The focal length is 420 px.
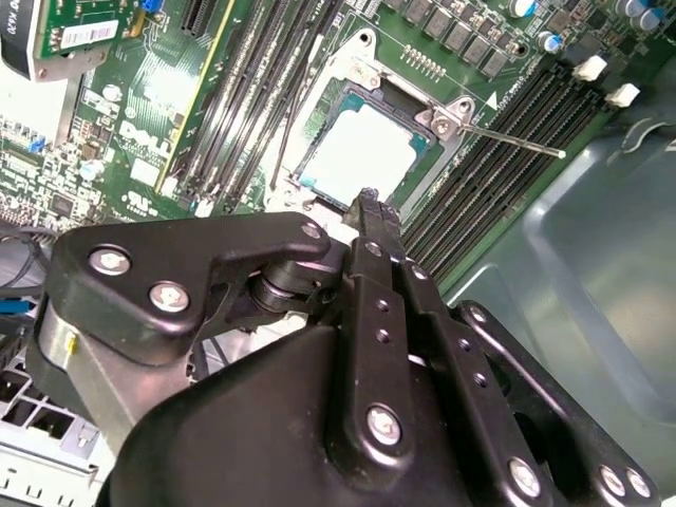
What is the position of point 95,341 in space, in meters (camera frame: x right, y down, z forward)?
(-0.040, 0.015, 0.068)

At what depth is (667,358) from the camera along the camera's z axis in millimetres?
132

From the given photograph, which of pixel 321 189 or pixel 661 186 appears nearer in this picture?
pixel 661 186

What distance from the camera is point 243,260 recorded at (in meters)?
0.093

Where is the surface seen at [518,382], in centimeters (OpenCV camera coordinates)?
(4.5, 3.2, 10.3)

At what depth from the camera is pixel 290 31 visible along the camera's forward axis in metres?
0.182

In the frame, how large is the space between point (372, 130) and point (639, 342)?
0.136m

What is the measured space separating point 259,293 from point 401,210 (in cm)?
13.6

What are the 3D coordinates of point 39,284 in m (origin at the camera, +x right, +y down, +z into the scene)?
(-0.180, 0.020, 0.252)

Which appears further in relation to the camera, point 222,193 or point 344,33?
point 222,193

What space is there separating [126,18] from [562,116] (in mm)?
194

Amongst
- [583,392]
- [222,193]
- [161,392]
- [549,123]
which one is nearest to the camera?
[161,392]

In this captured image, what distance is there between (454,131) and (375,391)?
0.546ft

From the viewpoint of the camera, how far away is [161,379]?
0.224 ft

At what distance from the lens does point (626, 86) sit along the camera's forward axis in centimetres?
17.4

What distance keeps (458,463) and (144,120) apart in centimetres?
20.7

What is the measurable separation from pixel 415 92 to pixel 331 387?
0.515ft

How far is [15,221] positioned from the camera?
0.798ft

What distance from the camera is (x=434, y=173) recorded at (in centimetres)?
21.5

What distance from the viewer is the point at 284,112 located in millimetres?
202

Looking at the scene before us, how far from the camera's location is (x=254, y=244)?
96 mm

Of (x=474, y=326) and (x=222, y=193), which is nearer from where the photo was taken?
(x=474, y=326)

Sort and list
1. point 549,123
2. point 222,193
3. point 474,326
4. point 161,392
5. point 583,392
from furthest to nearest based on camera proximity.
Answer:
point 222,193
point 549,123
point 583,392
point 474,326
point 161,392
